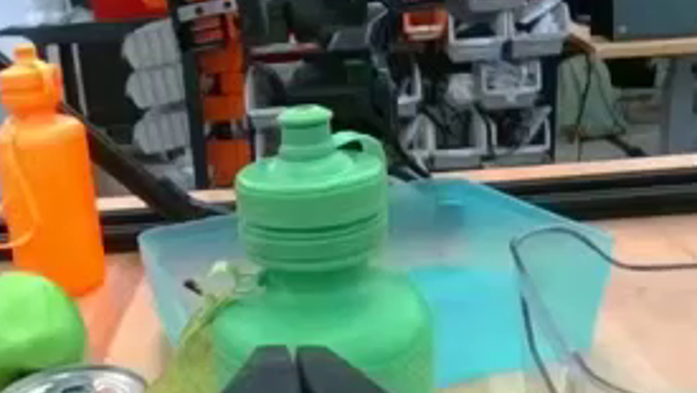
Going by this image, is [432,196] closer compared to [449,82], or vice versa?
[432,196]

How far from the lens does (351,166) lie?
0.814ft

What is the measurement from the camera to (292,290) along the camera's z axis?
254 mm

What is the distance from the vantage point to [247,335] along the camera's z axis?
0.256 metres

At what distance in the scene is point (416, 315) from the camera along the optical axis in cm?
26.1

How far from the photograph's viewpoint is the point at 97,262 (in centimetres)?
63.3

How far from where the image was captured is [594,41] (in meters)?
2.179

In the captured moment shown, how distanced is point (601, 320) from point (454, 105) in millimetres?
1806

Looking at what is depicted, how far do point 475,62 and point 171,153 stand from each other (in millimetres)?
1034

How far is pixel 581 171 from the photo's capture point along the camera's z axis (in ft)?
2.695

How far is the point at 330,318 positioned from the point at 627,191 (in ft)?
1.815

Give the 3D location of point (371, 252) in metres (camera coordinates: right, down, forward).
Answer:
(0.006, 0.017, 0.253)

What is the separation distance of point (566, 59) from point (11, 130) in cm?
203.1

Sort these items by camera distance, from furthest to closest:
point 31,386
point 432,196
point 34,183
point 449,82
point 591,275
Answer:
1. point 449,82
2. point 432,196
3. point 34,183
4. point 591,275
5. point 31,386

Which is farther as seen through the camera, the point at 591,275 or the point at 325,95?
the point at 325,95

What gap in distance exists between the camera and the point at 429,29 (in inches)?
87.64

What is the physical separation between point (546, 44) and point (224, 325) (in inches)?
80.59

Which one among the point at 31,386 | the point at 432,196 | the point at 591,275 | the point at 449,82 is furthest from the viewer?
the point at 449,82

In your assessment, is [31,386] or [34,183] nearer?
[31,386]

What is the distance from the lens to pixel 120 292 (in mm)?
628

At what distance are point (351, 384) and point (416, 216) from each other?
0.556 metres

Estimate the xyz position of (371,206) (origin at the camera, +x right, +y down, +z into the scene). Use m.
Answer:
(0.006, 0.003, 0.247)

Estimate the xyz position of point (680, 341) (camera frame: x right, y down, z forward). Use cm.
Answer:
(19.3, 8.6, 51.9)
